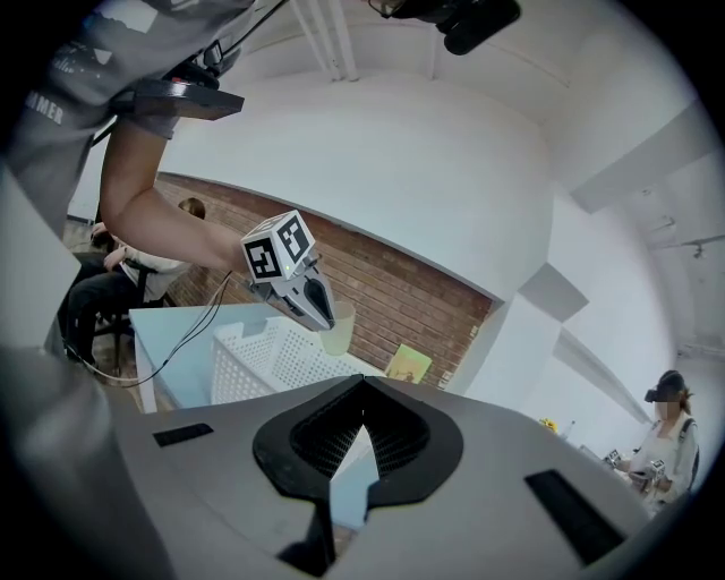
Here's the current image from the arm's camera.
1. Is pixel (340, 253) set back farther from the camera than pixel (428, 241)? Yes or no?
yes
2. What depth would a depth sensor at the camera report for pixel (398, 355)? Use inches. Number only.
28.8
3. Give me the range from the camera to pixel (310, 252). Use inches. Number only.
9.9
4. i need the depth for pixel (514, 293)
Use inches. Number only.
27.4
